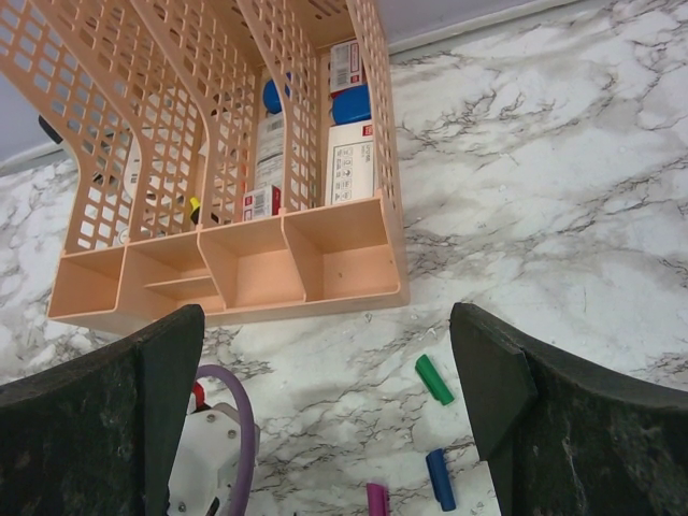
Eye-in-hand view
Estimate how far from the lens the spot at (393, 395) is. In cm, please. Approx. 35.3 cm.
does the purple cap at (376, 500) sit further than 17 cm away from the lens Yes.
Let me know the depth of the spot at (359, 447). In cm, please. Approx. 34.8 cm.
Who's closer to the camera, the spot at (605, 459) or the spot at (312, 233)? The spot at (605, 459).
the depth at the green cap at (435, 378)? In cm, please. Approx. 33.8 cm.
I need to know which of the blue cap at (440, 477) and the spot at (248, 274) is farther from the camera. The spot at (248, 274).
